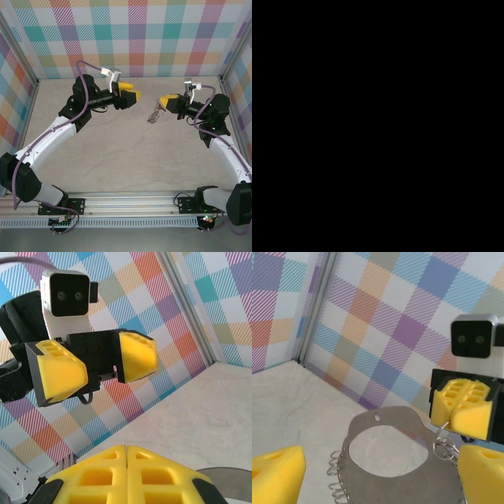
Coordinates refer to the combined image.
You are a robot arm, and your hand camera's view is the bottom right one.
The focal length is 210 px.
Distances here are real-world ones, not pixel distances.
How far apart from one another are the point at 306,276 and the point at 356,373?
366mm

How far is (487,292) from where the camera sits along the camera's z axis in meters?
0.554

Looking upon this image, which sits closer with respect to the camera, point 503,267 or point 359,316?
point 503,267

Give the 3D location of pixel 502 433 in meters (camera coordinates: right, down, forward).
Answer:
(0.128, 0.057, 0.209)

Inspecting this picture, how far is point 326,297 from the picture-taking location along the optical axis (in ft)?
2.389

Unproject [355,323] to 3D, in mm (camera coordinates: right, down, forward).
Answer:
(-78, -193, 727)

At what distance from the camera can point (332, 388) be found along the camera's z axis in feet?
2.455

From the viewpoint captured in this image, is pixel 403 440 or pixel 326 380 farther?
pixel 326 380

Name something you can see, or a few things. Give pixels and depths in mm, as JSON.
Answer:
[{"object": "flat grey metal tag", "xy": [398, 419], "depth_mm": 187}]

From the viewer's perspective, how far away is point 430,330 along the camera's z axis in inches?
25.27

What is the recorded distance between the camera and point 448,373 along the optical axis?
23.9 cm

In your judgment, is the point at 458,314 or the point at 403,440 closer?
the point at 458,314

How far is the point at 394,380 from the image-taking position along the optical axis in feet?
2.437

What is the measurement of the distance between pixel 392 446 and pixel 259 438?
0.365 meters

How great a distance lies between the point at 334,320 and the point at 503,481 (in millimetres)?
758

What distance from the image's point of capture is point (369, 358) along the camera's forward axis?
0.751m

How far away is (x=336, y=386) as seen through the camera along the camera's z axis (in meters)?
0.843

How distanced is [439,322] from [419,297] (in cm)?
9.6
